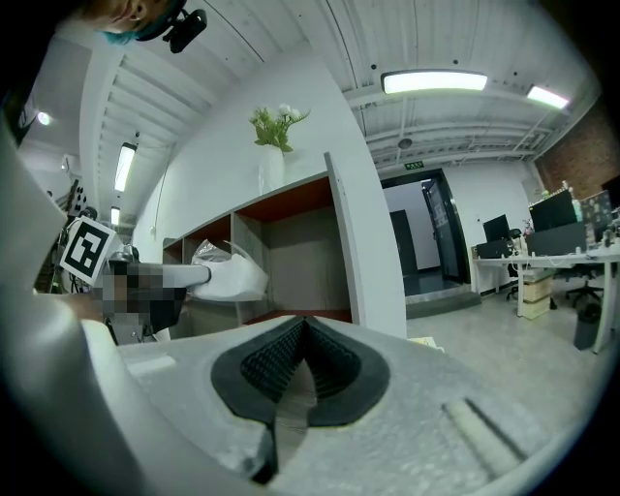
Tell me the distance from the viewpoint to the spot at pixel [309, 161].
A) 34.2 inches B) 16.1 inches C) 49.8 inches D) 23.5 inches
B
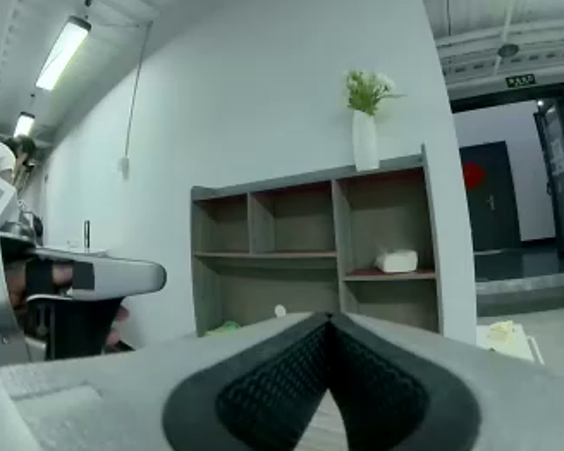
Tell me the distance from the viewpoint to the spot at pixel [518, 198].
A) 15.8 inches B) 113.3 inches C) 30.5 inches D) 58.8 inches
B
